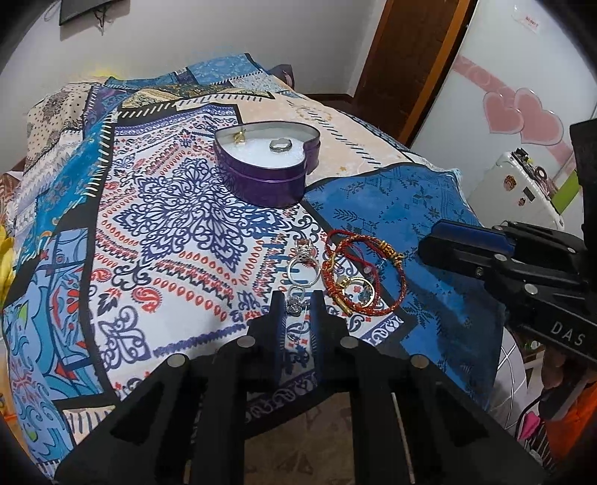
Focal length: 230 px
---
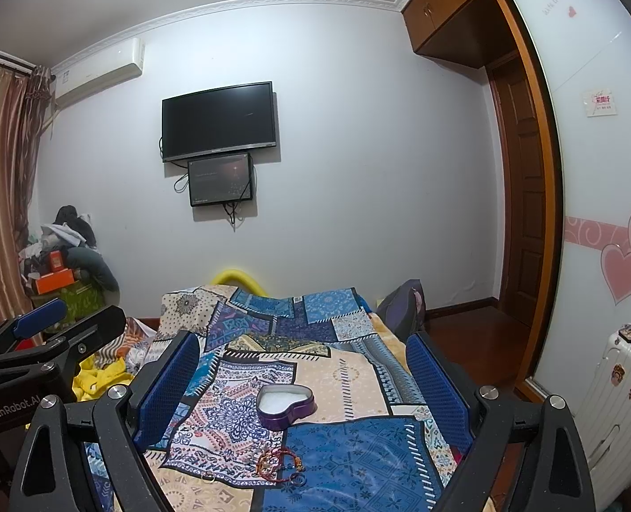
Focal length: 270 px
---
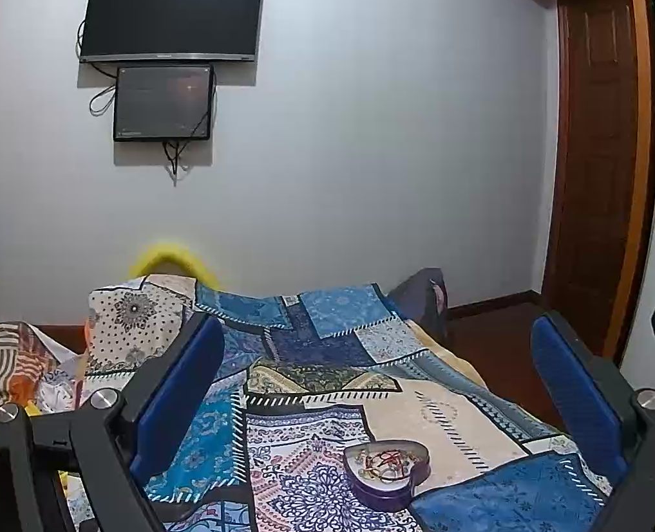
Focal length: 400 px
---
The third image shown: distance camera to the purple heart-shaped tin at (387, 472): 407mm
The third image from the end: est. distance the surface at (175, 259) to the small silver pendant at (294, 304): 73mm
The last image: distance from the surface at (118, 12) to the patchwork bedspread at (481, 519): 1738mm
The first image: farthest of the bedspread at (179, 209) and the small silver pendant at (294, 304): the bedspread
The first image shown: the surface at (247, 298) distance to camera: 121mm
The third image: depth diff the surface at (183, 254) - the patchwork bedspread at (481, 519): 1243mm
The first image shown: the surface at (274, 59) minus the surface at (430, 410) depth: 1198mm
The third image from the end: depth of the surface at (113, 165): 173mm
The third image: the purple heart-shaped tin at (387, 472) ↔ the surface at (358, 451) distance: 52mm
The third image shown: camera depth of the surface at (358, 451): 449mm
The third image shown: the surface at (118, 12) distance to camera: 1130mm
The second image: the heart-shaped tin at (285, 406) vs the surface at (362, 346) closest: the heart-shaped tin at (285, 406)
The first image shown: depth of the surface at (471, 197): 712mm
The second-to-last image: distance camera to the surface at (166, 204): 1566mm
